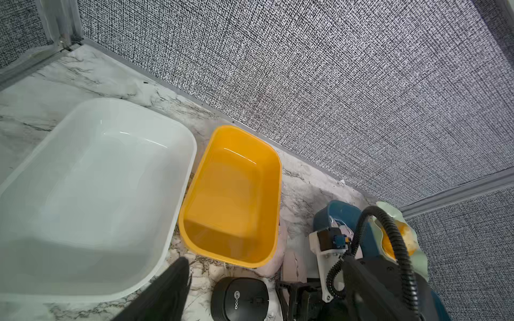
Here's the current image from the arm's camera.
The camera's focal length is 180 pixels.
[request] Is the fingertip distance to the white box at (97,180) shorter than 50 cm?
[reply] yes
